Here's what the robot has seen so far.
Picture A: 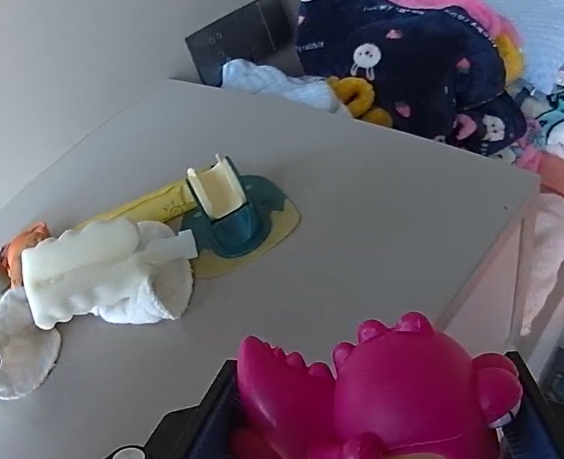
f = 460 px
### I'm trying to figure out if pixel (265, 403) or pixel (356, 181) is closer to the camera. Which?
Pixel (265, 403).

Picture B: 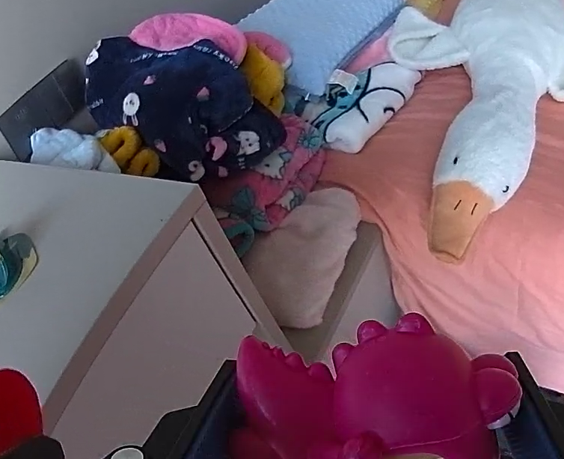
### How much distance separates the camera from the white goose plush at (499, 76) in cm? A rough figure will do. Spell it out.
Sixty-seven centimetres.

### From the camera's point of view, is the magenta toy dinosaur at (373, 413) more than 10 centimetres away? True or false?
False.

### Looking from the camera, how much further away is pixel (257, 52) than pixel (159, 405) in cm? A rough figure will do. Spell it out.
Thirty-one centimetres.

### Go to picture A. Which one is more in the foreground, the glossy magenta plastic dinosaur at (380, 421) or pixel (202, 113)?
The glossy magenta plastic dinosaur at (380, 421).

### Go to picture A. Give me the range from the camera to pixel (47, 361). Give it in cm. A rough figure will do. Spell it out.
Twenty-eight centimetres.

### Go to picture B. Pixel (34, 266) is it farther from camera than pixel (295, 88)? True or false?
False.

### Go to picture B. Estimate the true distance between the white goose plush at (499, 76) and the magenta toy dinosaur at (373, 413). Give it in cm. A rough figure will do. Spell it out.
Seventy-three centimetres.

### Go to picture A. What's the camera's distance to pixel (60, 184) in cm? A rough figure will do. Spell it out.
Forty-seven centimetres.

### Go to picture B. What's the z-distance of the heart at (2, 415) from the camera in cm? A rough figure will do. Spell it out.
Fifteen centimetres.

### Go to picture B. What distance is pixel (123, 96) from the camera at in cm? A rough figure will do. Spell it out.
Sixty-three centimetres.

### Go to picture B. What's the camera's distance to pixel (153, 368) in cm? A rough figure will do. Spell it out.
Thirty-four centimetres.

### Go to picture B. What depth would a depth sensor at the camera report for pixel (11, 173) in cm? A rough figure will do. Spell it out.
Fifty-two centimetres.

